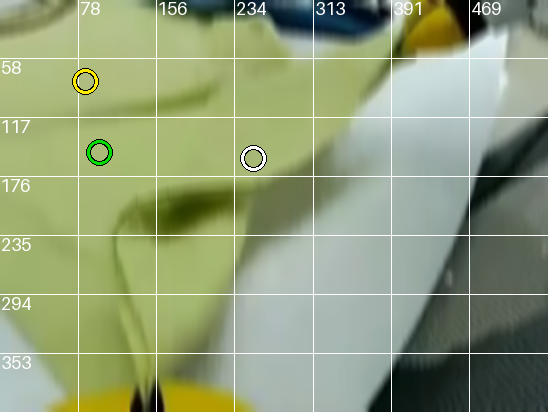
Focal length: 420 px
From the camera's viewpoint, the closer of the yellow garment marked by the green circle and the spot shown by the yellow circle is the yellow garment marked by the green circle.
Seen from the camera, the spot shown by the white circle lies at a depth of 24.4cm.
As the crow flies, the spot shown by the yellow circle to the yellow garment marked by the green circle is 8.1cm.
